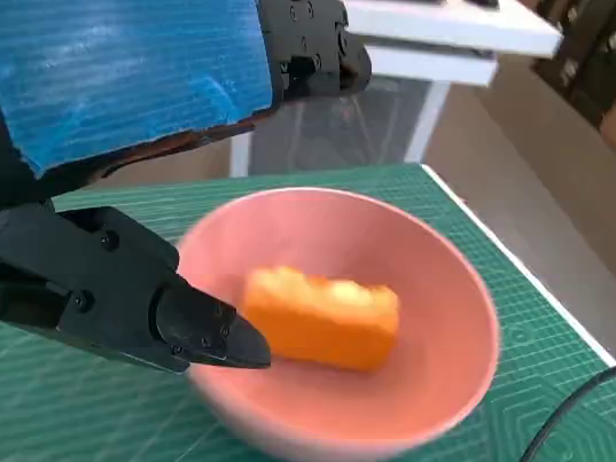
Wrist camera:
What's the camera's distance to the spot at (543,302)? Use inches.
17.5
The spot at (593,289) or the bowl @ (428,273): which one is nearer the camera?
bowl @ (428,273)
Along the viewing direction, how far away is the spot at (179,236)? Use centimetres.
42.4
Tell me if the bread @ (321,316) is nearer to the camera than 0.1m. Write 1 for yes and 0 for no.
0
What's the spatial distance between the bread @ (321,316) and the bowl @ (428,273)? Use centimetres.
9.1
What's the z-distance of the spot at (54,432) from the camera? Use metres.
0.268
